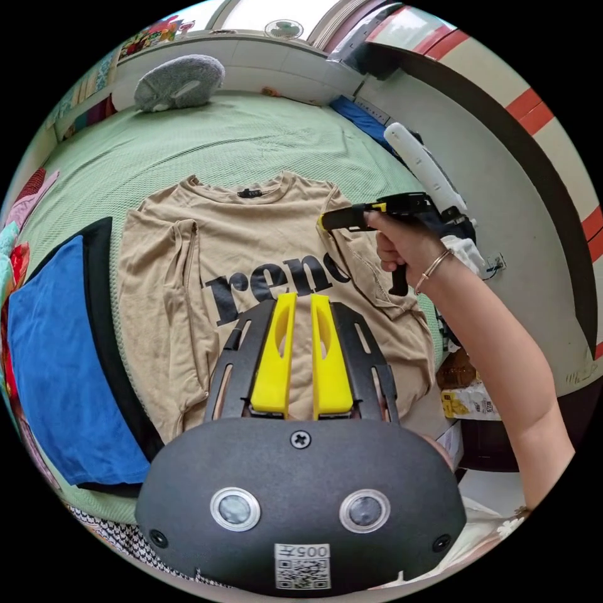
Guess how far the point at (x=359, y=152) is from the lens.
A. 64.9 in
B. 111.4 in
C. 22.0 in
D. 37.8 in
C
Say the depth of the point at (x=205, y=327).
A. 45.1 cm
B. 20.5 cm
B
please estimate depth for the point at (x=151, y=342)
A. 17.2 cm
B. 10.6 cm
A
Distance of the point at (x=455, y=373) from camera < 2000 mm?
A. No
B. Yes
B
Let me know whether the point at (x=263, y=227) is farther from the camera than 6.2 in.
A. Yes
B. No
A
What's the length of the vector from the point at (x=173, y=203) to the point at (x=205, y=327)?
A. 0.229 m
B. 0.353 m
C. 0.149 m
A
